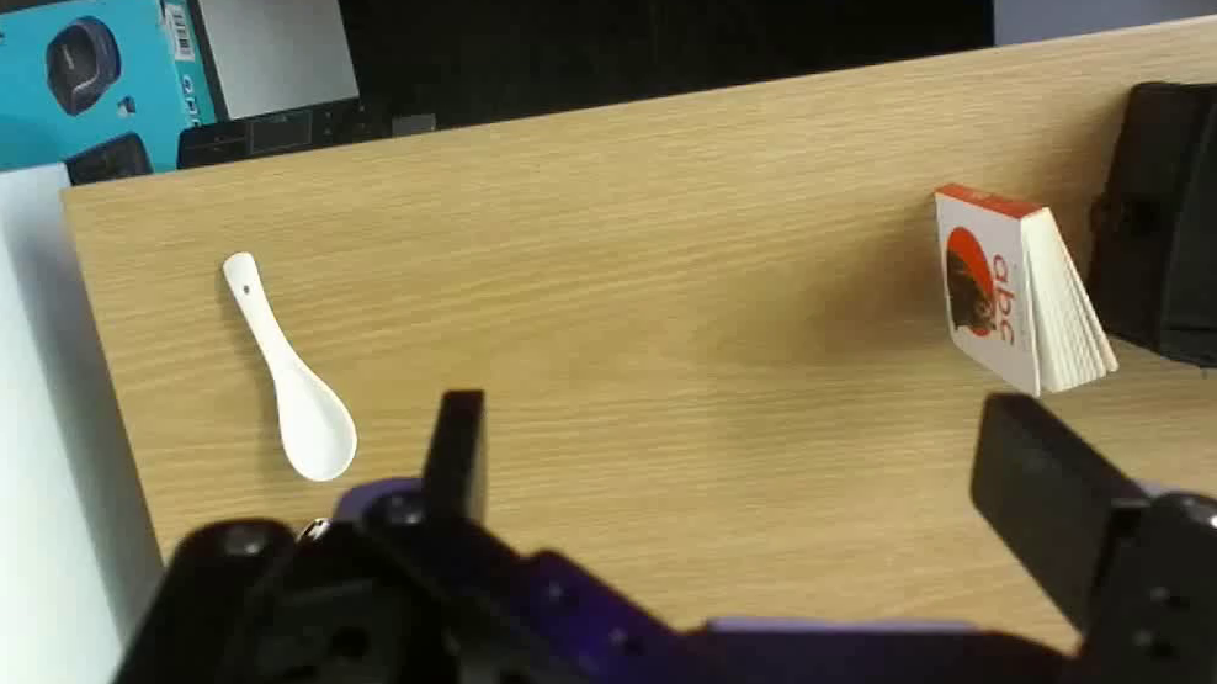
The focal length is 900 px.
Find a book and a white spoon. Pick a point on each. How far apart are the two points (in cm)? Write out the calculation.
Book: pixel (1020, 312), depth ≈ 43.2 cm
White spoon: pixel (314, 417), depth ≈ 54.9 cm
Offset across the image ≈ 37.5 cm
Depth offset = 54.9 − 43.2 = 11.7 cm
Straight-line distance = √(offset across the image² + depth offset²) = √(37.5² + 11.7²) = 39.3 cm
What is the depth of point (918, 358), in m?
0.535
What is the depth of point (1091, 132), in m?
0.500
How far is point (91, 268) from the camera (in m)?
0.539
